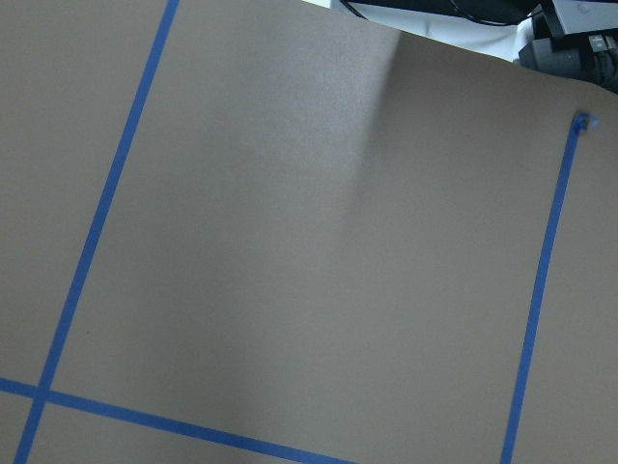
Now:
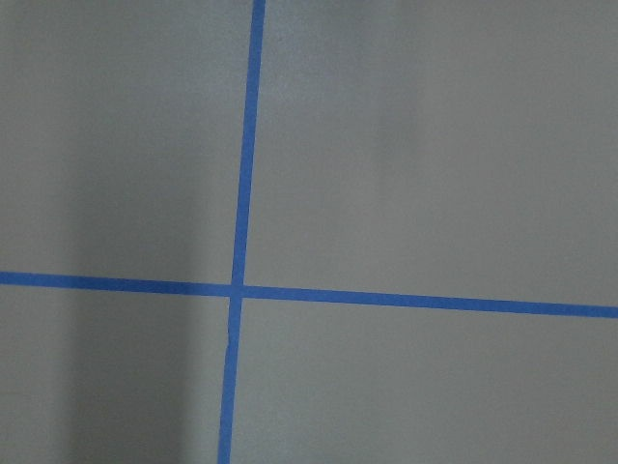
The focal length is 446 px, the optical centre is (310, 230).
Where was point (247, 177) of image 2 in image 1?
[519, 395]
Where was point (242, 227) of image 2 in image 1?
[509, 441]
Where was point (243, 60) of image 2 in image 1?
[529, 289]
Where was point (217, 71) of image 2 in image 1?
[506, 295]
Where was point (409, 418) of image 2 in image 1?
out of view
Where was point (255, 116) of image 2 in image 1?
[533, 341]
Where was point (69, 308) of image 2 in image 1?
out of view
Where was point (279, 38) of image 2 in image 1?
[561, 274]
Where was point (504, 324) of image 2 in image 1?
out of view
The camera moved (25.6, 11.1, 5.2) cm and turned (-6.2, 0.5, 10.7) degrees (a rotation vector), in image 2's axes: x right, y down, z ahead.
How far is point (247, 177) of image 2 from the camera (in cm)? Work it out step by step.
Same point in image 1: (519, 395)
Lens distortion: small
Corrected for the turn = (519, 395) rotated by (6.2, -0.5, -10.7) degrees = (530, 302)
Shift in x = 530 - 247 = 283 px
Pixels from centre = 530 - 310 = 220 px
Depth = (focal length * move right - pixels from centre * move ahead) / shift = (446 * 25.6 - 220 * 5.2) / 283 = (11417.6 - 1144) / 283 = 10273.6 / 283 = 36.3 cm
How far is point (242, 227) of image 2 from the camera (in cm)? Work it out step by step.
Same point in image 1: (509, 441)
Lens distortion: small
Corrected for the turn = (509, 441) rotated by (6.2, -0.5, -10.7) degrees = (527, 346)
Shift in x = 527 - 242 = 285 px
Pixels from centre = 527 - 310 = 217 px
Depth = (focal length * move right - pixels from centre * move ahead) / shift = (446 * 25.6 - 217 * 5.2) / 285 = (11417.6 - 1128.4) / 285 = 10289.2 / 285 = 36.1 cm
